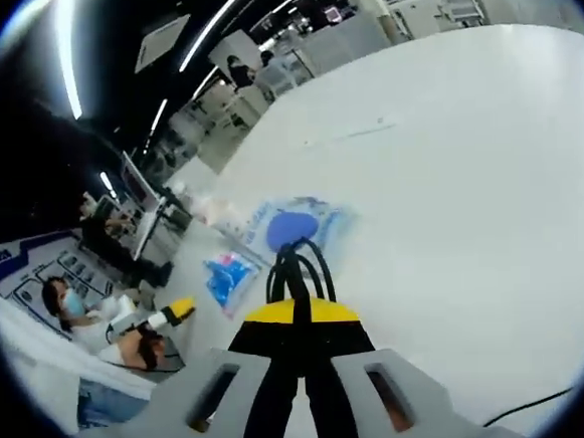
Find the depth of point (209,127). No need to be exact. 449 cm
Am I right that point (474,218) is closer to the camera than point (338,154), or not? yes
How far into the scene is point (394,319), counting from the camera? No need to be exact. 18 cm
How far back is point (136,156) relative to point (370,281), as seen by the camera? No need to be exact. 383 cm
